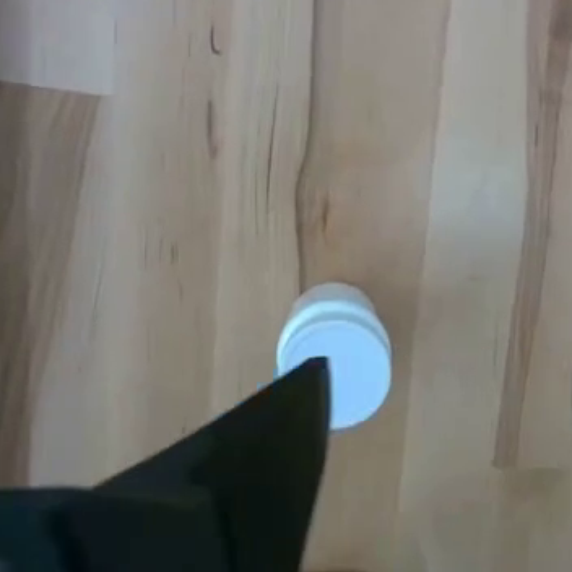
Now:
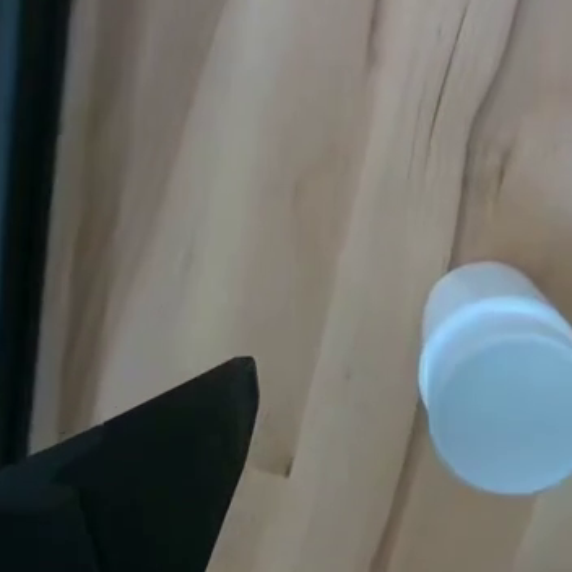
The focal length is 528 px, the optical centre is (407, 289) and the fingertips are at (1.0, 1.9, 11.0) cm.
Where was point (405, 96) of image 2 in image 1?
[243, 173]
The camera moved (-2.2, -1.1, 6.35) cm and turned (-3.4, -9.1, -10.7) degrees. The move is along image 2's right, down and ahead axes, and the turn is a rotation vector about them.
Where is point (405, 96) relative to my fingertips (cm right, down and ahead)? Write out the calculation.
Same point in image 1: (243, 173)
Lens distortion: small
Without the rotation = (243, 173) rotated by (3.4, 9.1, 10.7) degrees = (356, 124)
Parallax in x = 356 - 405 = -49 px
Pixels from centre = 356 - 407 = -51 px
Depth = (focal length * move right - pixels from centre * move ahead) / parallax = (528 * (-2.2) - (-51) * 6.35) / (-49) = (-1161.6 - (-323.85)) / (-49) = -837.75 / (-49) = 17.1 cm
Right of the camera = (x - centre x) * depth / focal length = (405 - 407) * 17.1 / 528 = -0.1 cm
Down from the camera = (y - centre y) * depth / focal length = (96 - 289) * 17.1 / 528 = -6.3 cm
From the fingertips = (right, down, depth) - fingertips = (-0.1, -6.3, 17.1) - (1.0, 1.9, 11.0) = (-1.1, -8.2, 6.1) cm
Between the fingers? no
